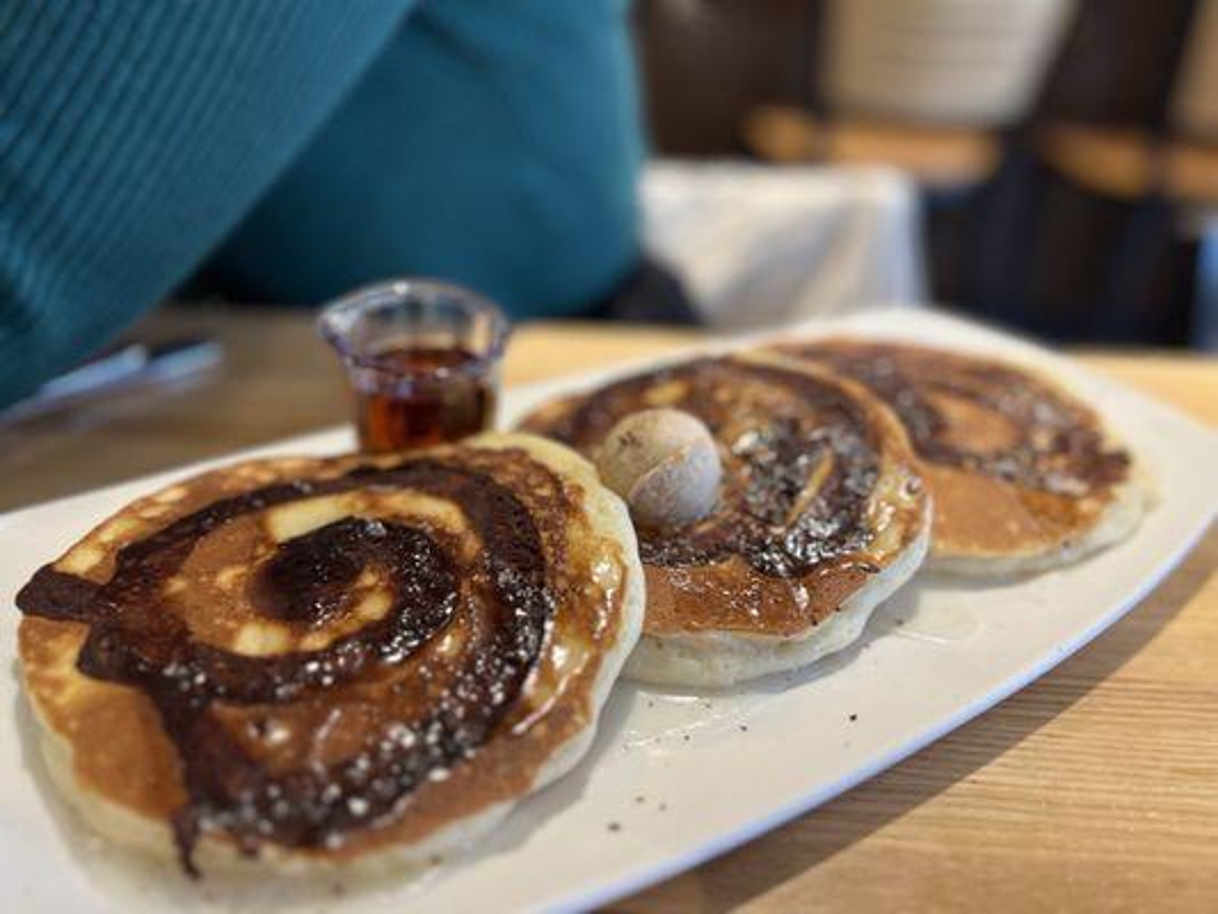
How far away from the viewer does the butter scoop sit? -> about 17.8 inches
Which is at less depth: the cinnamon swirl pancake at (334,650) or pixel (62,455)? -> the cinnamon swirl pancake at (334,650)
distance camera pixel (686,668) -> about 17.1 inches
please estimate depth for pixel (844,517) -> about 18.4 inches
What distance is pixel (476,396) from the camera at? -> about 21.0 inches
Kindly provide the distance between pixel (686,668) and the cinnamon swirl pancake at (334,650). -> about 3.5 inches
